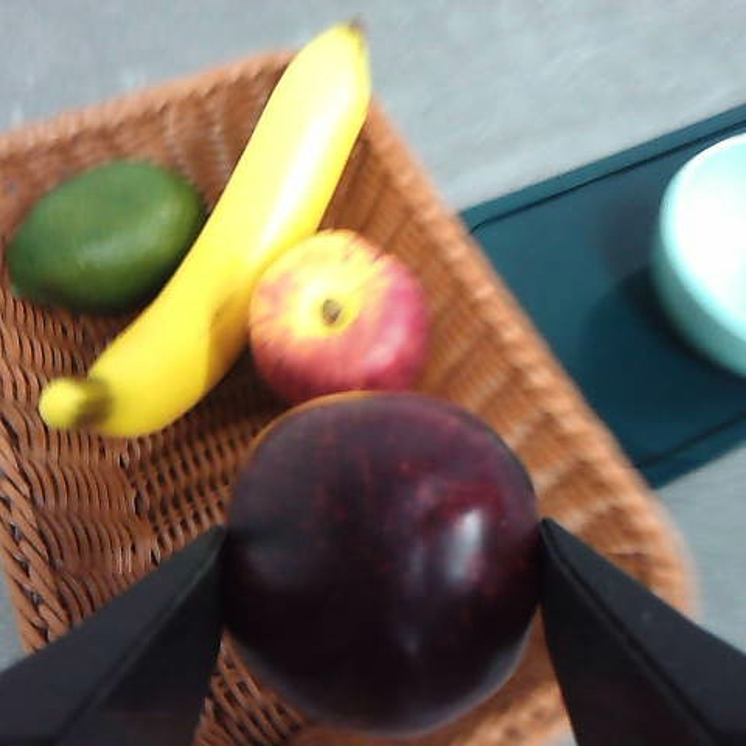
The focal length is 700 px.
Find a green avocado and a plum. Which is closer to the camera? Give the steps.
Green avocado: at (104, 232), depth: about 28.4 cm
Plum: at (383, 560), depth: about 10.0 cm
Compare the depths: 10.0 < 28.4
Closer: plum
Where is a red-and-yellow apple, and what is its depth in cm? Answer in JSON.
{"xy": [339, 314], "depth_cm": 25.5}
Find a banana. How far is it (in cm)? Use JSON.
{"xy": [227, 255], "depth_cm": 28.3}
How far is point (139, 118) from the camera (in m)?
0.310
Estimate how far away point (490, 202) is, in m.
0.371
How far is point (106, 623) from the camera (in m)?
0.089
